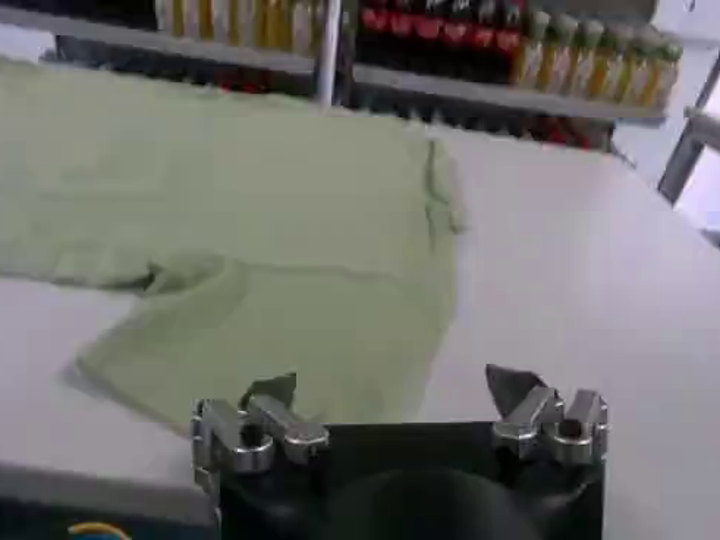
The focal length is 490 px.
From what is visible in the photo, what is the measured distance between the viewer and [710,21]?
5.284 ft

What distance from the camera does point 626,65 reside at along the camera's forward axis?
1056mm

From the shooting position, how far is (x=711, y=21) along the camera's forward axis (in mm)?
1610

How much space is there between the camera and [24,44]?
1878 millimetres

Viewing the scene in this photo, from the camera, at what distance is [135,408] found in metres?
0.261

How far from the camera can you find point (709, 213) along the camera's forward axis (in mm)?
2154

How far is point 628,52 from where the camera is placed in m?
1.049
